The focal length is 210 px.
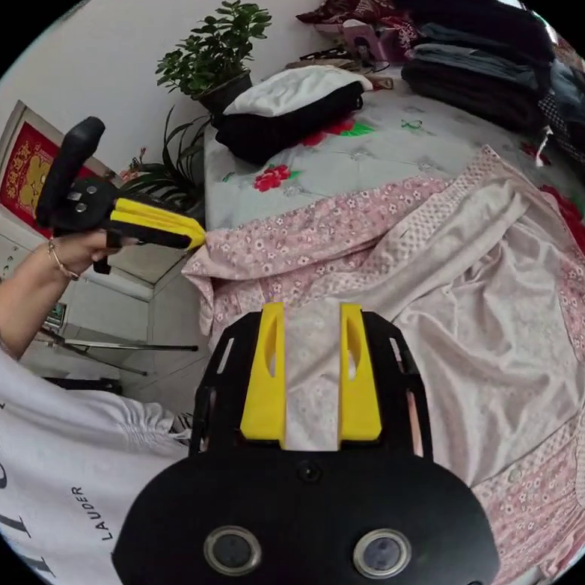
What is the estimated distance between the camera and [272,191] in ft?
0.929

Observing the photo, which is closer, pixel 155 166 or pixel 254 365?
pixel 254 365

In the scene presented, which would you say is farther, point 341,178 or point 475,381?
point 341,178

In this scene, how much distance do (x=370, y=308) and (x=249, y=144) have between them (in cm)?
31.1

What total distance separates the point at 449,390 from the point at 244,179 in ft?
1.301

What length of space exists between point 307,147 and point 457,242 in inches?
10.88

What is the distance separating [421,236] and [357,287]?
76 mm

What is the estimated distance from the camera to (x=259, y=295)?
0.224m

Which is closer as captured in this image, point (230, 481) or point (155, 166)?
point (230, 481)

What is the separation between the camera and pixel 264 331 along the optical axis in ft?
0.304

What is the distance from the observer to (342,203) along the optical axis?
0.718 ft

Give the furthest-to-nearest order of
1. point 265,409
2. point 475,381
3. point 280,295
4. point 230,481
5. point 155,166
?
point 155,166 > point 280,295 > point 475,381 > point 265,409 > point 230,481

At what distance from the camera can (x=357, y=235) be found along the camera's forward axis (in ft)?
0.669

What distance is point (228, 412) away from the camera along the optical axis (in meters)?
0.061

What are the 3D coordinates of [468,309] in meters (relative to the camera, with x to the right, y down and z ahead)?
(0.147, 0.012, 0.135)

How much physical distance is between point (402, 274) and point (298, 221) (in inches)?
5.27

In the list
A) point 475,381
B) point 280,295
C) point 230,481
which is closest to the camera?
point 230,481

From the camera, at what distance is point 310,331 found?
6.99 inches

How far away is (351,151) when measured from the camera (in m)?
0.262

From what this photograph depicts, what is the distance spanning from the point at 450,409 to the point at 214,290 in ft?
0.921

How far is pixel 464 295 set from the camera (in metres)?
0.140

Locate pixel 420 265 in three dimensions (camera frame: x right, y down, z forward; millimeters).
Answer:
(111, -25, 160)

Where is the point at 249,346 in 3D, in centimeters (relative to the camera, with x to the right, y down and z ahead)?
(-1.8, 2.3, 8.5)
